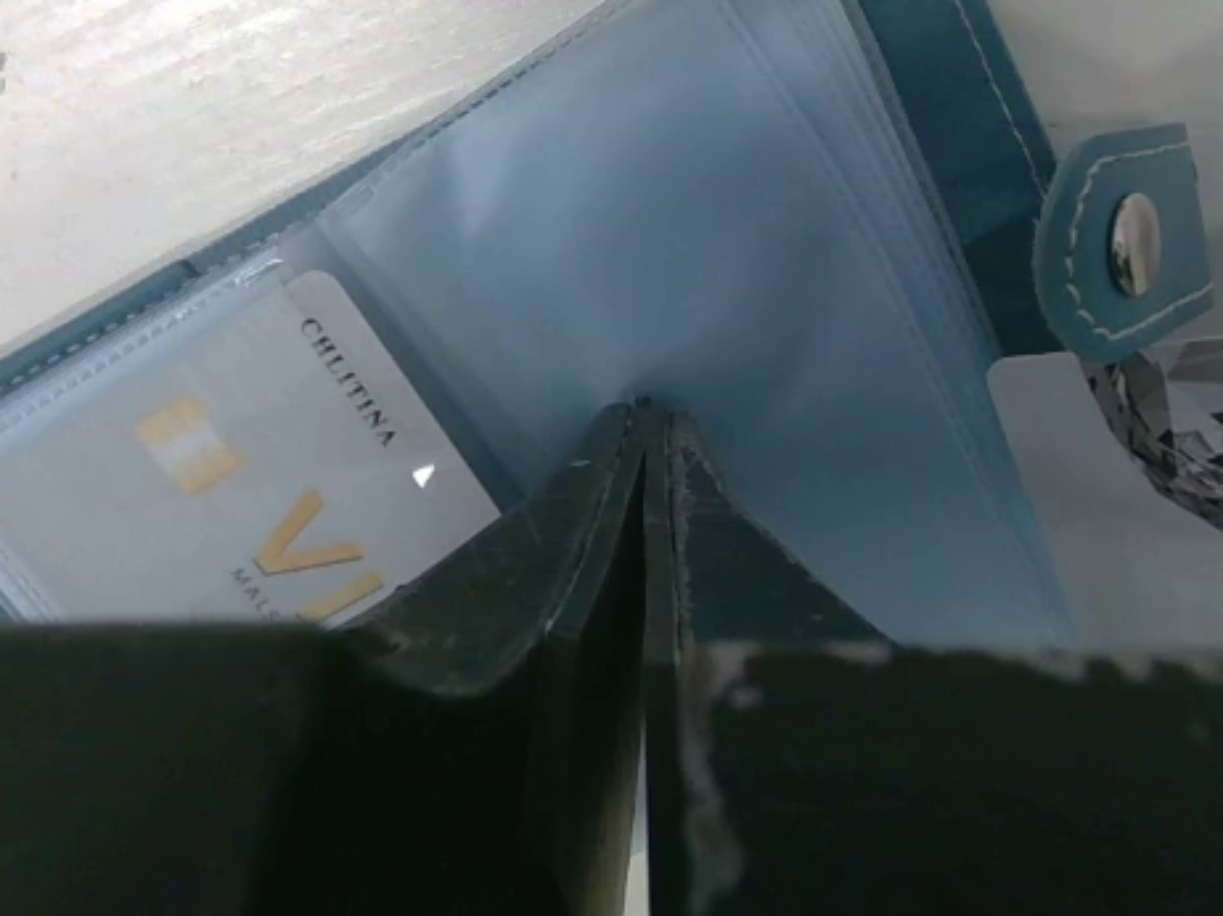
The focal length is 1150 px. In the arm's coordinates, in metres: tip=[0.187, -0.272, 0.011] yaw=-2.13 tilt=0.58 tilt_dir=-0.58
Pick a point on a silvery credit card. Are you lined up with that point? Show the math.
Silvery credit card: at (218, 480)
Where the gripper would land: (655, 411)
Gap right in the image ~ -0.053 m
Gap up in the image ~ -0.002 m
Image right, in the arm's axes = (cos(yaw), sin(yaw)) = (cos(-2.13), sin(-2.13)) = (-0.531, -0.848)
Image up, in the arm's axes = (-sin(yaw), cos(yaw)) = (0.848, -0.531)
Move = gap right * image right + gap up * image up = -0.053 * (-0.531, -0.848) + (-0.002) * (0.848, -0.531) = (0.026, 0.046) m
Goal = tip + move = (0.187, -0.272) + (0.026, 0.046) = (0.213, -0.226) m
Length of the move = sqrt(0.026**2 + 0.046**2) = 0.053 m
Lined up (within 0.02 m)? 0.053 >= 0.02, so no
